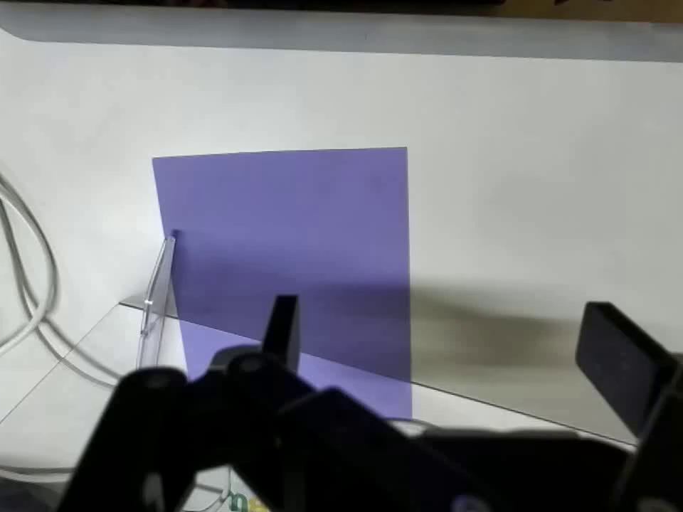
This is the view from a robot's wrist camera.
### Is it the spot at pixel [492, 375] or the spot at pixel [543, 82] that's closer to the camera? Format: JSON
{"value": "spot at pixel [543, 82]"}

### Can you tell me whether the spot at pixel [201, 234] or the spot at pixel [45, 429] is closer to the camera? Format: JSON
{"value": "spot at pixel [201, 234]"}

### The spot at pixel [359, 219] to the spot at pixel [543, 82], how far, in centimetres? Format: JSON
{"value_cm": 22.0}

